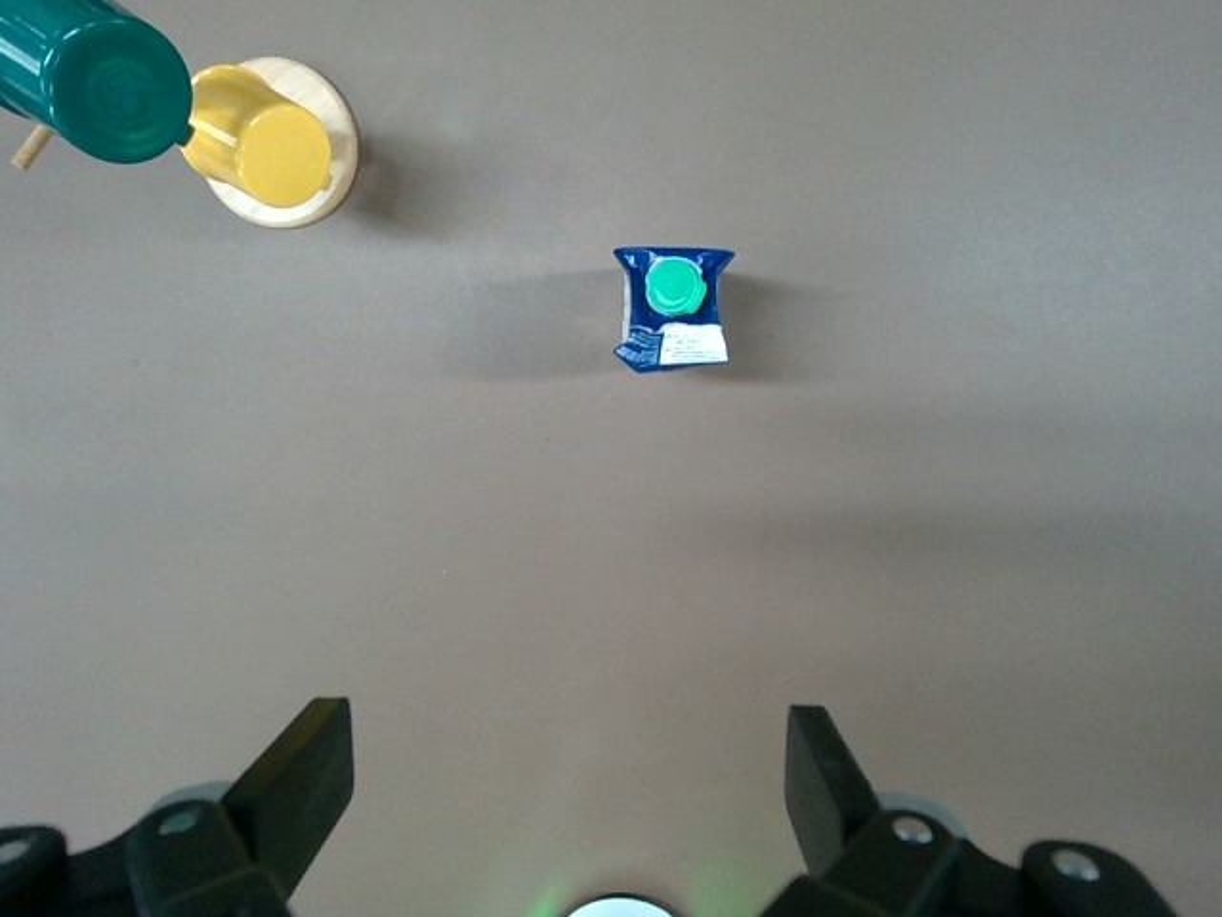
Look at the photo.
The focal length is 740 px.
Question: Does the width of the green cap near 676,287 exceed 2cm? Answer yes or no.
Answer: yes

